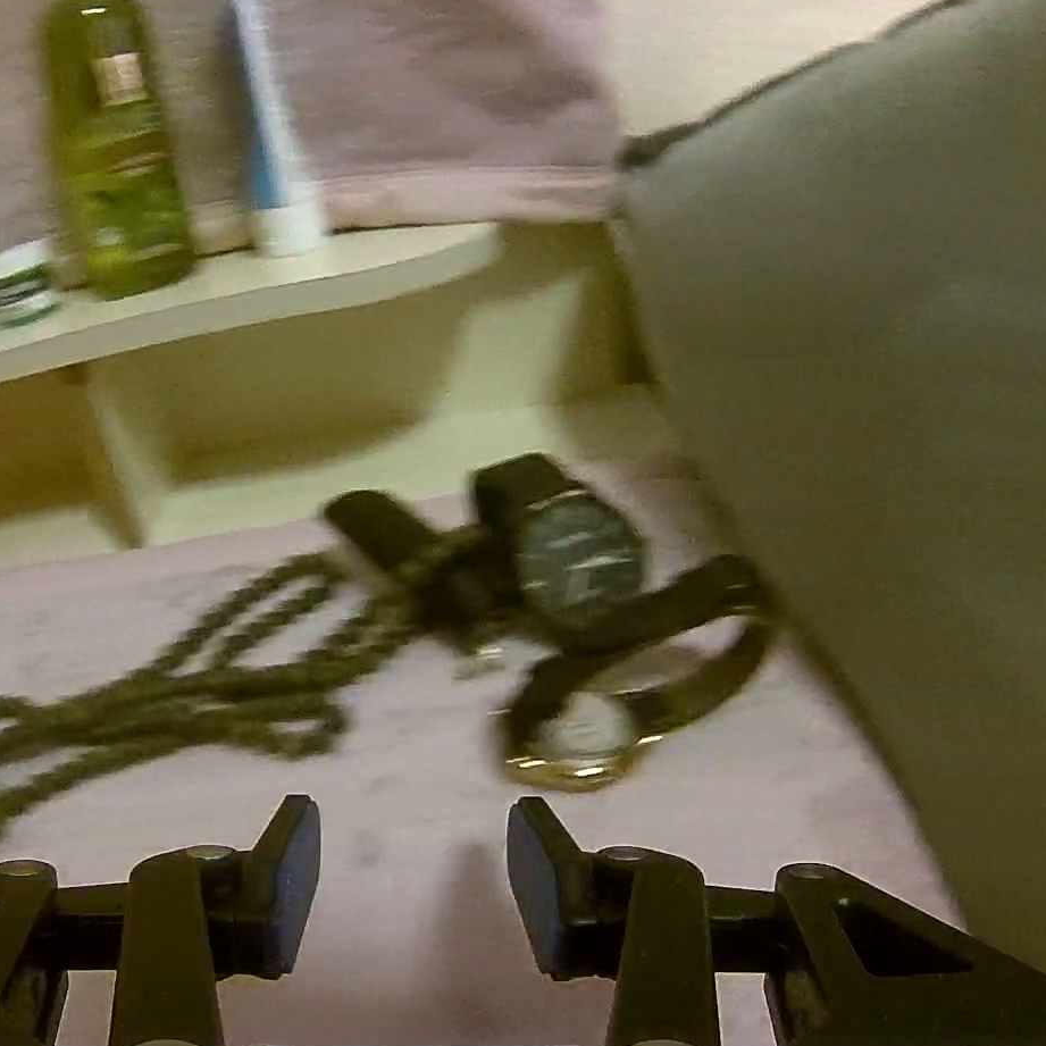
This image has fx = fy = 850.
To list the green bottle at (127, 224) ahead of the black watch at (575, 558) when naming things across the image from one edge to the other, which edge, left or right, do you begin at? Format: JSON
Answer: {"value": "left"}
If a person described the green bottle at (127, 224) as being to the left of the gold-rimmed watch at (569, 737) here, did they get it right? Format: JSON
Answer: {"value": "yes"}
